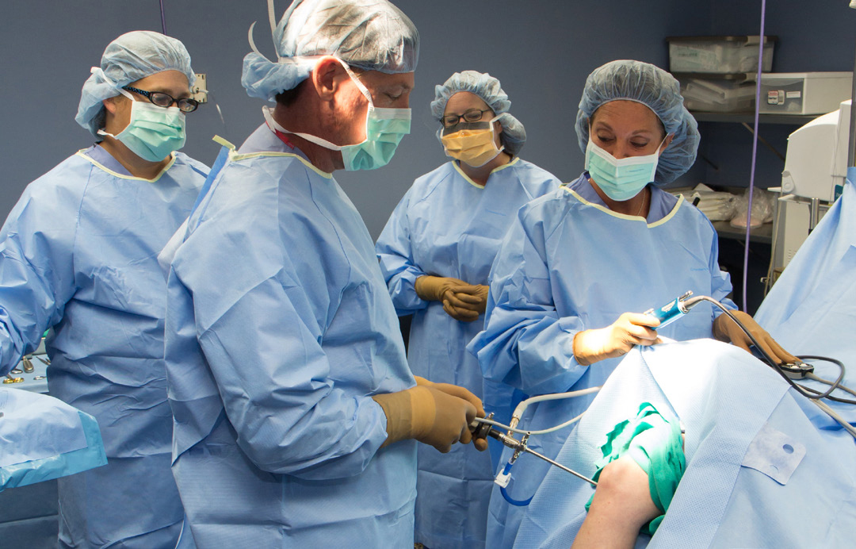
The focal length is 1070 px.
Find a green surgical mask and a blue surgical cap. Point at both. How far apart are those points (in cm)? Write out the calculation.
Green surgical mask: pixel (376, 133), depth ≈ 168.7 cm
Blue surgical cap: pixel (649, 96), depth ≈ 208.5 cm
Difference in the image plane ≈ 52.8 cm
Depth difference = 208.5 - 168.7 = 39.8 cm
Total distance = √(difference in the image plane² + depth difference²) = √(52.8² + 39.8²) = 66.1 cm
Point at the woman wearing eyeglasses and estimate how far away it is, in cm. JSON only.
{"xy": [456, 282], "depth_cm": 263.7}
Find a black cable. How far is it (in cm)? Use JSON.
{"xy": [776, 364], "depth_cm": 190.3}
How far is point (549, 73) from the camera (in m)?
3.75
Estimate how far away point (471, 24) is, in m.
3.53
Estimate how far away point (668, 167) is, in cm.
227.6
